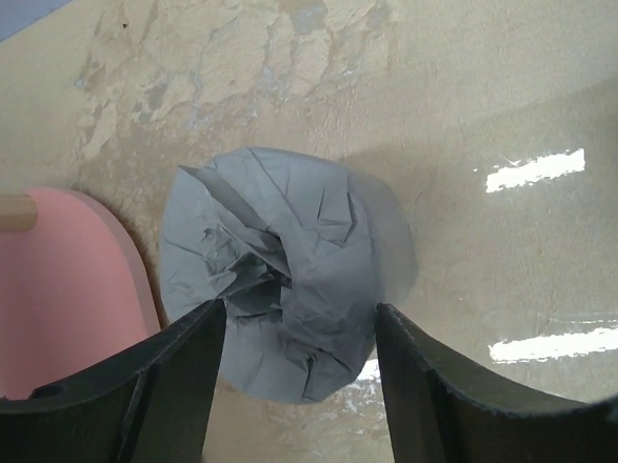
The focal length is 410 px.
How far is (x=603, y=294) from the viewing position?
220mm

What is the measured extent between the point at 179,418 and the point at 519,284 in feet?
0.676

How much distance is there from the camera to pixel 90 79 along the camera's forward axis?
33.1 cm

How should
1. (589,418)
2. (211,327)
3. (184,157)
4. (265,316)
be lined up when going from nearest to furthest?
(589,418), (211,327), (265,316), (184,157)

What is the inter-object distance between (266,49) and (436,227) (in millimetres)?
162

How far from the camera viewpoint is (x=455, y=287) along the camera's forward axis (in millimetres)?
247

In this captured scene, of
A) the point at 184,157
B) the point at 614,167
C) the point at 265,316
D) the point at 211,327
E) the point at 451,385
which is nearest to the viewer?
the point at 451,385

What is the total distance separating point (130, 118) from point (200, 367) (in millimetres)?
262

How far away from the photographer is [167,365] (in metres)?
0.092

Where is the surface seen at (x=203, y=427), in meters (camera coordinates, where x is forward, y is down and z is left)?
(0.121, 0.058, 0.031)

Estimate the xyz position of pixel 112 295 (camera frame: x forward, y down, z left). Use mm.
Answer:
(305, 47, 145)

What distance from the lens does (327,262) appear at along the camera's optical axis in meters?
0.151

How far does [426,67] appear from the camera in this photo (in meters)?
0.242

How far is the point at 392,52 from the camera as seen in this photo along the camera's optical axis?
249 millimetres

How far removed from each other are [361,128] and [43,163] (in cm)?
27.8

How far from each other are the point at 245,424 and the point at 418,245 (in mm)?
188

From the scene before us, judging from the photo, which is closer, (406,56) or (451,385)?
(451,385)

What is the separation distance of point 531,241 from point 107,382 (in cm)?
22.7

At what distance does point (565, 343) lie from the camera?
228 mm

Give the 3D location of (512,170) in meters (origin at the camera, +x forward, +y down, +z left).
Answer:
(0.231, -0.035, -0.116)

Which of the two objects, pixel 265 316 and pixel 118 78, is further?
pixel 118 78

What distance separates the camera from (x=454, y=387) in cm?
7.1
